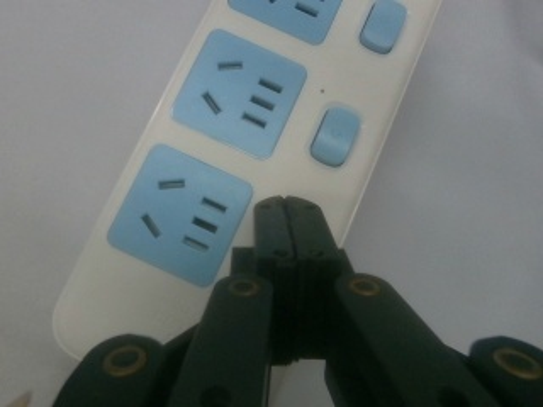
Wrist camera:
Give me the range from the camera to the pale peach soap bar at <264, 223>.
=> not in frame
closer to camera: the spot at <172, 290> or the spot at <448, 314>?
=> the spot at <172, 290>
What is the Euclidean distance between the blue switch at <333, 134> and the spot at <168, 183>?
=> about 5.1 centimetres
